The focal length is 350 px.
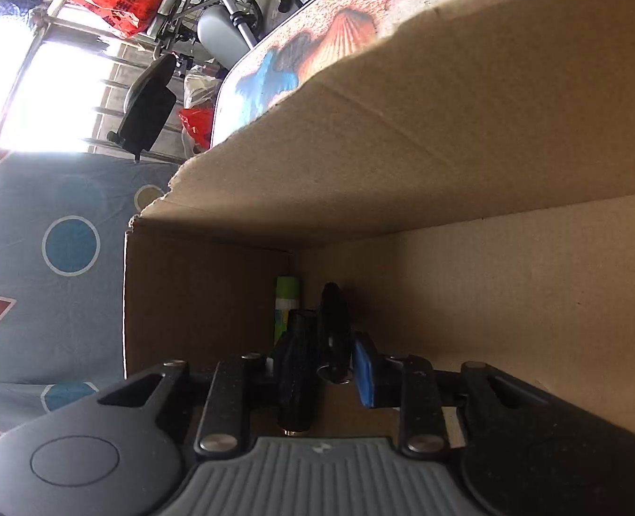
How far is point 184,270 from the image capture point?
7.49 inches

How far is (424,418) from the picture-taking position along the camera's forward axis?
0.207ft

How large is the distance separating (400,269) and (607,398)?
0.120 m

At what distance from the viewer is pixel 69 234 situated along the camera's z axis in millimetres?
1035

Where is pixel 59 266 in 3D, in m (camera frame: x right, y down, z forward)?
(-0.904, 0.030, 0.996)

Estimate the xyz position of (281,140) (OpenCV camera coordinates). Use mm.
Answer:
(-9, -30, 86)

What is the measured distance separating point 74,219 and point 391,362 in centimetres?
132.5

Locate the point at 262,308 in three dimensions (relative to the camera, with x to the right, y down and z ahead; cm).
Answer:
(-3.5, 3.3, 22.4)

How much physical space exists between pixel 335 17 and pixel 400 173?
0.219 m

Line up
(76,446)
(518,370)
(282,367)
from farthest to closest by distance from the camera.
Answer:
(518,370)
(282,367)
(76,446)

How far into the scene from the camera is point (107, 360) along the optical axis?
1057 mm

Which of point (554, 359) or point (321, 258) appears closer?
point (554, 359)

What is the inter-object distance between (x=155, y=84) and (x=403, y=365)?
3.312 feet

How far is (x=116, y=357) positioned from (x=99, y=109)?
3.342ft

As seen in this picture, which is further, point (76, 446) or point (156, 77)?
point (156, 77)

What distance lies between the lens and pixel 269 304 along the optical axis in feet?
0.749

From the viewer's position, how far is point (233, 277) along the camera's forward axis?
21.1 cm

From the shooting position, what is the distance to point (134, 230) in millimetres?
173

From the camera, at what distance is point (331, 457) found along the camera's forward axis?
0.050 metres

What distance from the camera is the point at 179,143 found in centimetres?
144.1

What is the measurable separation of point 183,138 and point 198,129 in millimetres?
311

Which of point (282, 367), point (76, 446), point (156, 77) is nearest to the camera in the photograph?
point (76, 446)

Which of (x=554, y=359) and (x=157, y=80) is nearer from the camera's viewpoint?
(x=554, y=359)
